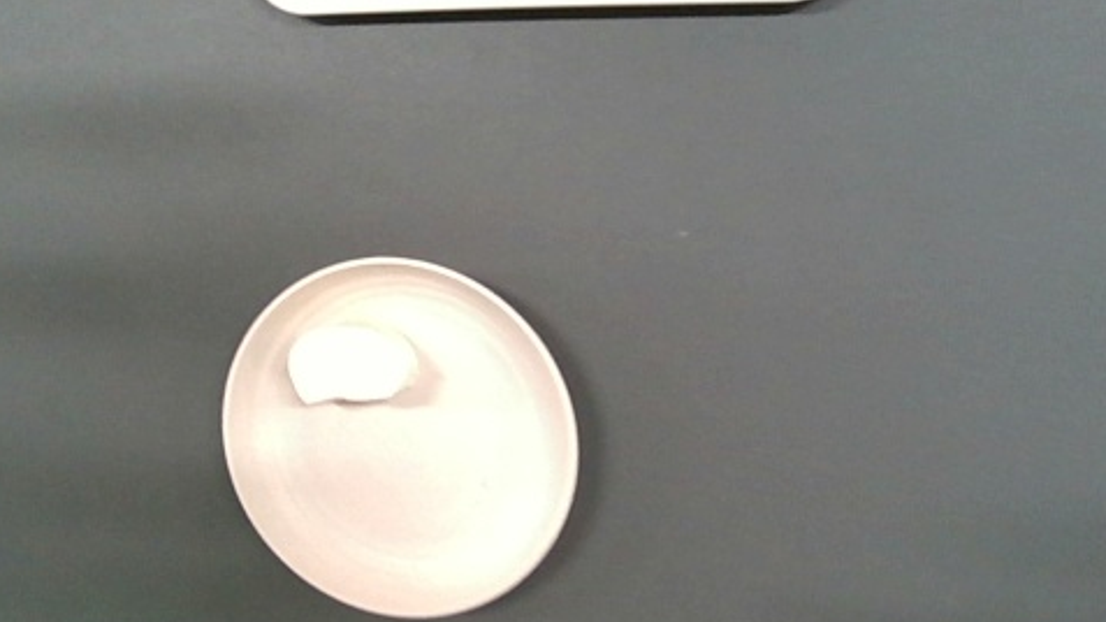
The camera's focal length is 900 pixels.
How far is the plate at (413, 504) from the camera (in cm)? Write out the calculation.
Real span: about 19.7 cm
Edge pixels: (399, 258), (399, 616)
Span in pixels = 616 - 258 = 358 px
Distance from the camera = focal length * real span / span in pixels = 900 * 19.7 / 358 = 49.5 cm
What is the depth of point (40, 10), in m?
0.49
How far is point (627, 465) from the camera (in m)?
0.48
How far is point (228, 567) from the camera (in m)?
0.54
